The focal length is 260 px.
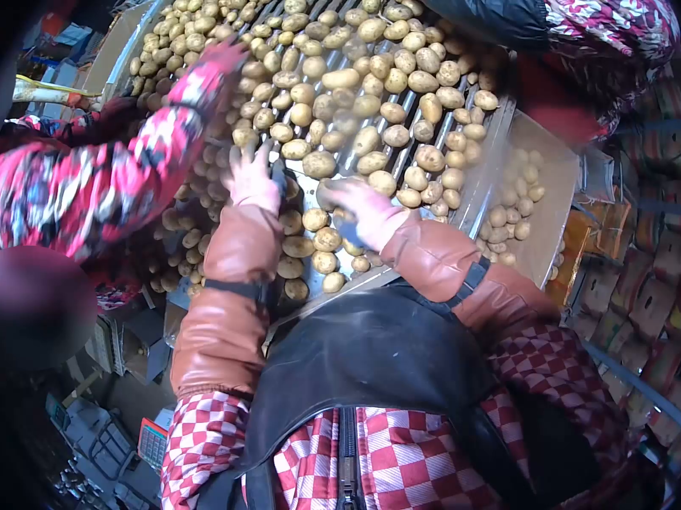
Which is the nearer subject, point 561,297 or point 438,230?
point 438,230

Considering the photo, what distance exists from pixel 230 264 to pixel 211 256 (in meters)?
0.04

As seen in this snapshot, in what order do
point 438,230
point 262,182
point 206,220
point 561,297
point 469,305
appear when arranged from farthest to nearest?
point 561,297 → point 206,220 → point 262,182 → point 438,230 → point 469,305

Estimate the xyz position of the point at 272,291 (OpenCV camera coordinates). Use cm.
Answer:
(-10.7, 5.7, 39.4)

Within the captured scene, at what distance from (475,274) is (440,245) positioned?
0.199 feet

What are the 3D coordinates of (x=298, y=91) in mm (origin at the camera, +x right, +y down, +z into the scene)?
(-87, -309, 424)

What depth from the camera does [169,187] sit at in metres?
0.29

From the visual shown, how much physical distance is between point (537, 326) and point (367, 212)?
27.4 centimetres

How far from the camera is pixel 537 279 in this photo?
1.736 feet

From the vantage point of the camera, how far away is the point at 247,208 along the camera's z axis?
1.148 ft

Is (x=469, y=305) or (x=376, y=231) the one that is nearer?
(x=469, y=305)

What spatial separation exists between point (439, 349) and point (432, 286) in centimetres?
12.7

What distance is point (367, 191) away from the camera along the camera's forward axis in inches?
14.76

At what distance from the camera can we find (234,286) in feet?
1.11

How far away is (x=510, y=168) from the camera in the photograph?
59.0cm

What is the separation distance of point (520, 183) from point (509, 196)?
2.75 inches

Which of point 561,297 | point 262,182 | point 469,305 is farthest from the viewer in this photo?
point 561,297

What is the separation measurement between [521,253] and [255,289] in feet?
2.31

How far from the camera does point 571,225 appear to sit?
0.91 m

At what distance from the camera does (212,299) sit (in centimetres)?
30.8

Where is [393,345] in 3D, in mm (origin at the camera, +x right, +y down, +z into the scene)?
(49, 85, 232)

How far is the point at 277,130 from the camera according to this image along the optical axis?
0.44m

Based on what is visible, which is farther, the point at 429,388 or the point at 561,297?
the point at 561,297
